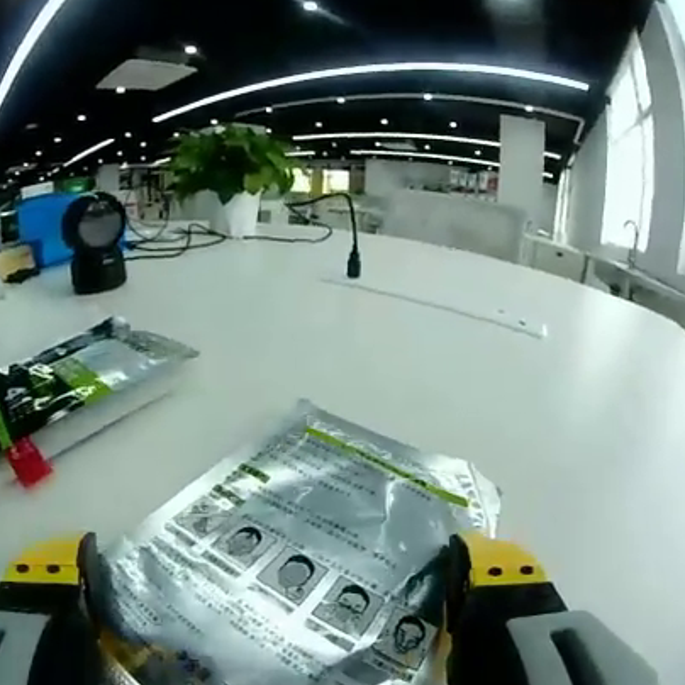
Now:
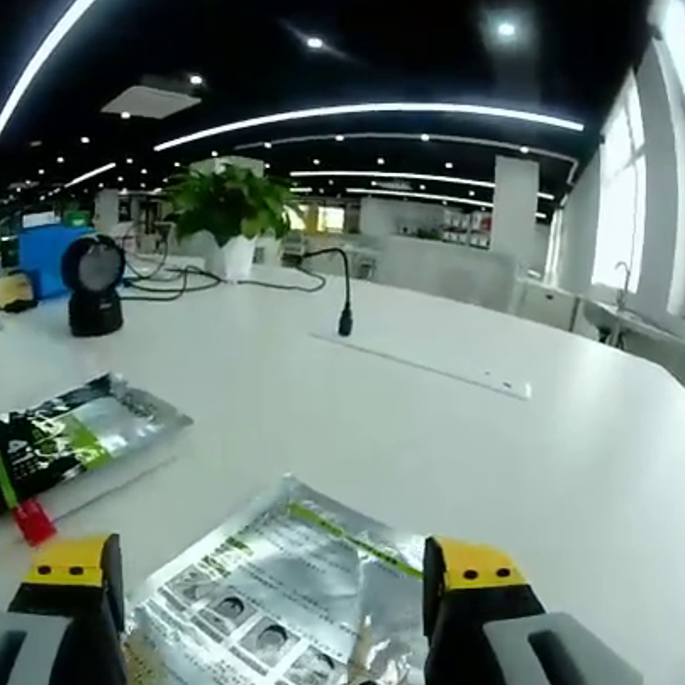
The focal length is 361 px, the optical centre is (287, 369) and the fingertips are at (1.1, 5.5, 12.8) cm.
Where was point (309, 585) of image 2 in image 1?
[334, 510]
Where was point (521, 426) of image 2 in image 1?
[537, 363]
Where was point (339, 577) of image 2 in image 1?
[367, 499]
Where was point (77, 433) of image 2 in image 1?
[76, 373]
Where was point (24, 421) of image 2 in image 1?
[23, 370]
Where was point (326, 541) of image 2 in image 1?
[348, 463]
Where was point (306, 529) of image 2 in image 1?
[324, 452]
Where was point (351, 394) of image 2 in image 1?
[364, 328]
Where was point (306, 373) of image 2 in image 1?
[316, 311]
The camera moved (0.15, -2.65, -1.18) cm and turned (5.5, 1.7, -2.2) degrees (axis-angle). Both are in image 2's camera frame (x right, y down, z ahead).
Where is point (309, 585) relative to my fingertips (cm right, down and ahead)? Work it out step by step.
Match in image 1: (334, 510)
Lens distortion: too large to triangulate
Depth: about 13.4 cm
Right of the camera: about 0.9 cm
Down from the camera: about 9.2 cm
Offset = (right, down, depth) - fingertips = (0.9, 9.2, 13.4) - (1.1, 5.5, 12.8) = (-0.2, 3.7, 0.6) cm
Is that point where the fingertips would close? no
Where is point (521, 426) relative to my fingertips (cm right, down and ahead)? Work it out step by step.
Match in image 1: (537, 363)
Lens distortion: too large to triangulate
Depth: about 28.0 cm
Right of the camera: about 21.7 cm
Down from the camera: about 5.2 cm
Offset = (right, down, depth) - fingertips = (21.7, 5.2, 28.0) - (1.1, 5.5, 12.8) = (20.6, -0.3, 15.2) cm
Is that point where the fingertips would close? no
